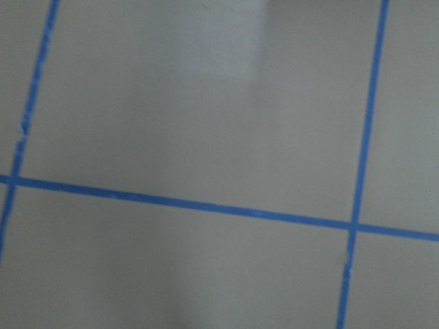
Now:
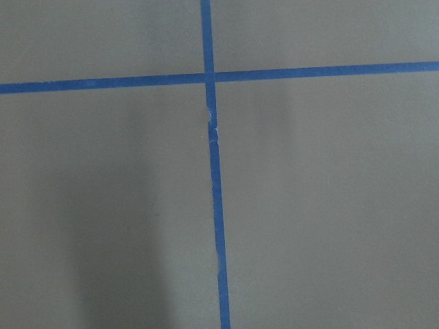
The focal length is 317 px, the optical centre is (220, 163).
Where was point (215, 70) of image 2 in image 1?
[359, 222]
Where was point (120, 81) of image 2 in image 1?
[281, 216]
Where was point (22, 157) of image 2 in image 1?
[187, 264]
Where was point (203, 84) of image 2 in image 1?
[346, 231]
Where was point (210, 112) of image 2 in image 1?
[348, 256]
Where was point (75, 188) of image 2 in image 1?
[224, 299]
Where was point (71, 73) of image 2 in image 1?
[243, 201]
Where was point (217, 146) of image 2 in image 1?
[348, 285]
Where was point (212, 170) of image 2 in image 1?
[340, 305]
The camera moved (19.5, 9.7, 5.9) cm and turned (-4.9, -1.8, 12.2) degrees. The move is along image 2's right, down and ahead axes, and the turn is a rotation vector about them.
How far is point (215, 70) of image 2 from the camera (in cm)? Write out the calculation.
Match in image 1: (359, 222)
Lens distortion: small
With the camera's turn undone = (359, 222) rotated by (4.9, 1.8, -12.2) degrees = (376, 163)
Shift in x = 376 - 215 = 161 px
Pixels from centre = 376 - 220 = 156 px
Depth = (focal length * move right - pixels from centre * move ahead) / shift = (317 * 19.5 - 156 * 5.9) / 161 = (6181.5 - 920.4) / 161 = 5261.1 / 161 = 32.7 cm
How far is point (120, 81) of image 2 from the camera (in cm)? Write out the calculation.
Match in image 1: (281, 216)
Lens distortion: small
With the camera's turn undone = (281, 216) rotated by (4.9, 1.8, -12.2) degrees = (298, 174)
Shift in x = 298 - 120 = 178 px
Pixels from centre = 298 - 220 = 78 px
Depth = (focal length * move right - pixels from centre * move ahead) / shift = (317 * 19.5 - 78 * 5.9) / 178 = (6181.5 - 460.2) / 178 = 5721.3 / 178 = 32.1 cm
